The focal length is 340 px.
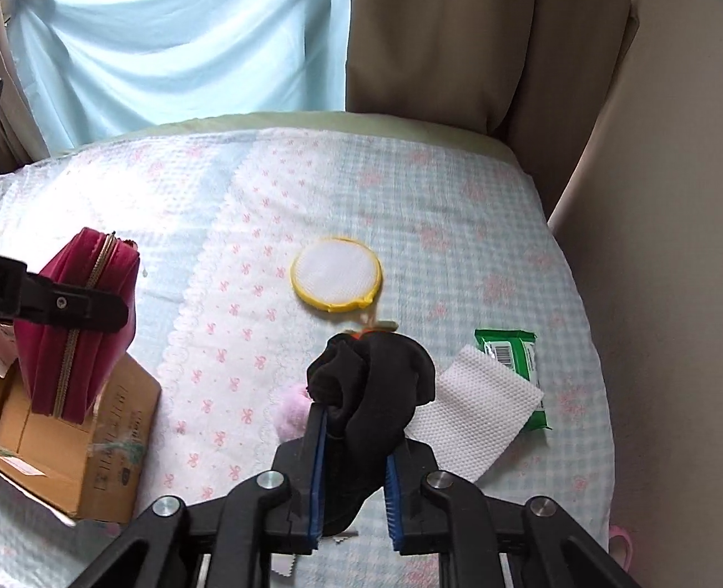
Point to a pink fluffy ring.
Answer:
(292,410)

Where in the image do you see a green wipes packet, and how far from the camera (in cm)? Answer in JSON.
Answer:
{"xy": [514, 366], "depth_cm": 32.2}

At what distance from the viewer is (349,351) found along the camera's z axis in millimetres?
108

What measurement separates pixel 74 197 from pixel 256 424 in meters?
0.68

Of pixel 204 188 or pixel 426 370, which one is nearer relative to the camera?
pixel 426 370

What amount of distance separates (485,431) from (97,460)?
355 mm

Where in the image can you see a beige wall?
[683,282]

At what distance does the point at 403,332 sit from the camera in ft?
1.23

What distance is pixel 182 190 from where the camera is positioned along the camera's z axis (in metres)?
0.52

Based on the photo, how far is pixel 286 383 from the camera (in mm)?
338

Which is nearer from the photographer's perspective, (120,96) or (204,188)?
(204,188)

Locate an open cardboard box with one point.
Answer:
(56,438)

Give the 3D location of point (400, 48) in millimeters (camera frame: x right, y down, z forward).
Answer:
(82, -510, 564)

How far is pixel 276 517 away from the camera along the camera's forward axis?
0.205 feet

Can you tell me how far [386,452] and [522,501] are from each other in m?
0.28

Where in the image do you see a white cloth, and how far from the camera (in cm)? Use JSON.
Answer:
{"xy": [478, 421], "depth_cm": 29.1}

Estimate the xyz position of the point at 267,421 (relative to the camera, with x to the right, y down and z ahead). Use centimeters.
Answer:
(-9.4, 12.6, 31.4)

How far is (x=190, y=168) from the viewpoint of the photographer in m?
0.55

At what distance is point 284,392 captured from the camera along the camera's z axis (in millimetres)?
331

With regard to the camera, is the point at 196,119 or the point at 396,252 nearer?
the point at 396,252

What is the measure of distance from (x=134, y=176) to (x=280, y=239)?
402 mm

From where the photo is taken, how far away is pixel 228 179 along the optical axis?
1.737ft
